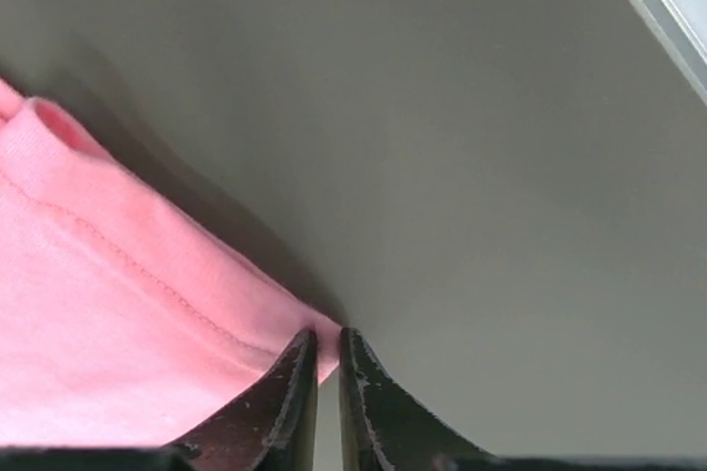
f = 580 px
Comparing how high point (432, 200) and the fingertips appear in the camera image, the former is higher.
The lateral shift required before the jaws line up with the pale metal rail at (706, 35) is 3.5 inches right.
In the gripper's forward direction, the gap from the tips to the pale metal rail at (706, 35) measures 1.7 inches.
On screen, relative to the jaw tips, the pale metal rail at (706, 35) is higher.
